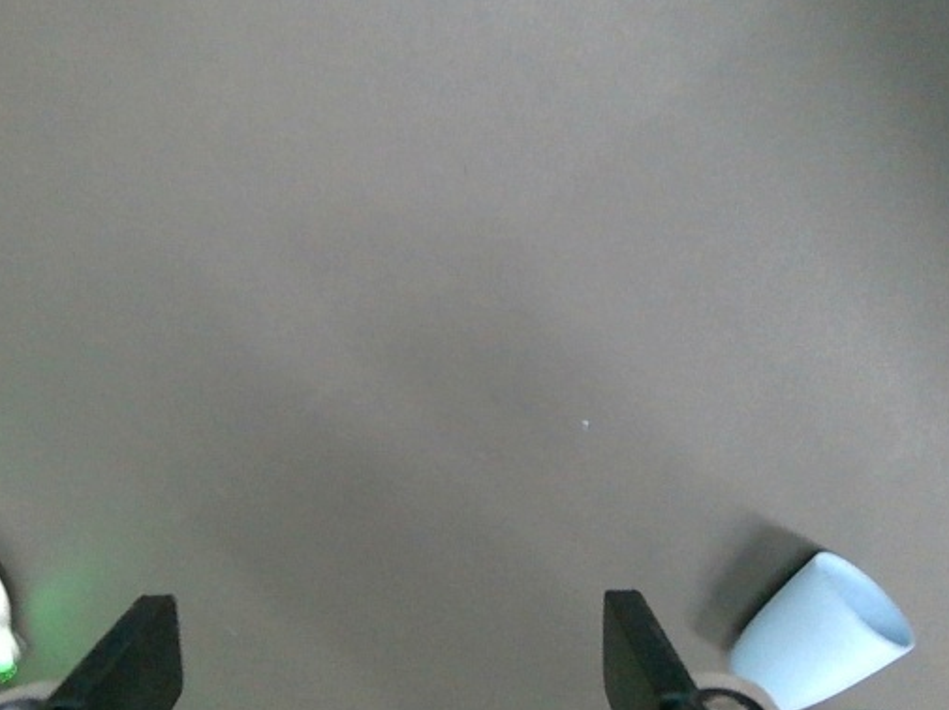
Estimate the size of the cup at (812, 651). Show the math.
Physical size ≈ 11.3 cm
Edges: (770, 694), (879, 585)
Size in pixels = √((879 − 770)² + (694 − 585)²) = 154 px
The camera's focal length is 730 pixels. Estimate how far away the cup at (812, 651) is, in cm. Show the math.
Distance = focal length × physical size ÷ size in pixels = 730 × 11.3 ÷ 154 = 53.6 cm
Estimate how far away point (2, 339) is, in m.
0.534
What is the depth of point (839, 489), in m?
0.504
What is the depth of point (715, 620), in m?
0.553
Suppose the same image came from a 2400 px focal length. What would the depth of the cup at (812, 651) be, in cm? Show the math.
Distance = focal length × physical size ÷ size in pixels = 2400 × 11.3 ÷ 154 = 176.1 cm
